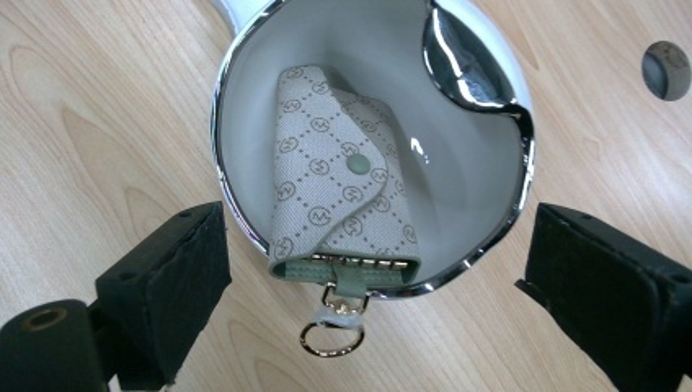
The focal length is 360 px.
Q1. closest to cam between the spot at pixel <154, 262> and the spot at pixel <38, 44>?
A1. The spot at pixel <154, 262> is in front.

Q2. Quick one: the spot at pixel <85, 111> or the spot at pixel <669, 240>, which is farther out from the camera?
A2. The spot at pixel <669, 240> lies farther out.

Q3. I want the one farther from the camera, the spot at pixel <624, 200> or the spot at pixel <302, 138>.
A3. My answer is the spot at pixel <624, 200>.

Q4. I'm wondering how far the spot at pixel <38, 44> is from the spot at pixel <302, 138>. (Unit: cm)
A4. 17.1 cm

